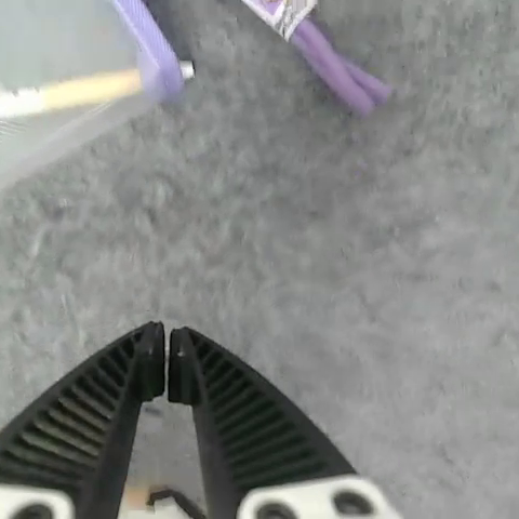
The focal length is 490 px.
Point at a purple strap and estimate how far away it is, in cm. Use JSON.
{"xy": [354, 85], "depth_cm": 24.2}
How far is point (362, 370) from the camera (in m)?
0.250
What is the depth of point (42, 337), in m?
0.240
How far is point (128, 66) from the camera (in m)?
0.235
